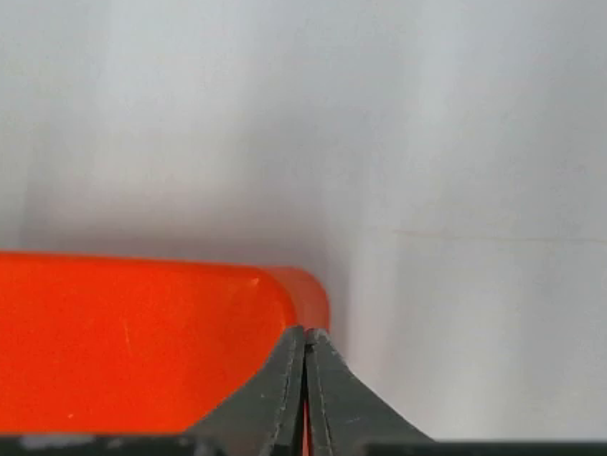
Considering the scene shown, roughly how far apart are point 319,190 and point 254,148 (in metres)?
0.04

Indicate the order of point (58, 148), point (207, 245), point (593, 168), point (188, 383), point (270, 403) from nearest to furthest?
point (270, 403) < point (188, 383) < point (593, 168) < point (207, 245) < point (58, 148)

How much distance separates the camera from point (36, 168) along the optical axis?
31.5 cm

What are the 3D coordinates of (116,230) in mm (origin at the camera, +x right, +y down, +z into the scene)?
(-99, 1, 300)

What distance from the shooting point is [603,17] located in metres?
0.25

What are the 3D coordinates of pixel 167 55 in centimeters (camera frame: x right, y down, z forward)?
(-7.1, -9.0, 30.0)

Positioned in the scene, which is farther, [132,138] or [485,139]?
[132,138]

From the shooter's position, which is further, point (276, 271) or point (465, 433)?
point (465, 433)

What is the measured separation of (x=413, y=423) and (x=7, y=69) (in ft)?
0.96

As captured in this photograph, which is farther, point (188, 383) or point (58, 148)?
point (58, 148)

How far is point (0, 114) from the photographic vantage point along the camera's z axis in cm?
32.4

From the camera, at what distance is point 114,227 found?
11.83 inches

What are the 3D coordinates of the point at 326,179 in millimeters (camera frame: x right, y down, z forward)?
(11, -23, 273)

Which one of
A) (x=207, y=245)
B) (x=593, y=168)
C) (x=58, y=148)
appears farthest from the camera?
(x=58, y=148)

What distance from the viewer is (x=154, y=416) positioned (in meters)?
0.21

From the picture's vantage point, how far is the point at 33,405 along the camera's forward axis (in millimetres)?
229

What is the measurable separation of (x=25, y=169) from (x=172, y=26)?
0.376 feet

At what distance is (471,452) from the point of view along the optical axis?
0.108 feet

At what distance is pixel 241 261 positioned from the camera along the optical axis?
280mm

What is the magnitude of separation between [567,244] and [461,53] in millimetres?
98

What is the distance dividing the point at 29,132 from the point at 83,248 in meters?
0.07

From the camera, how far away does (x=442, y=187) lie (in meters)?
0.26

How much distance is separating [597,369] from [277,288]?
144 mm
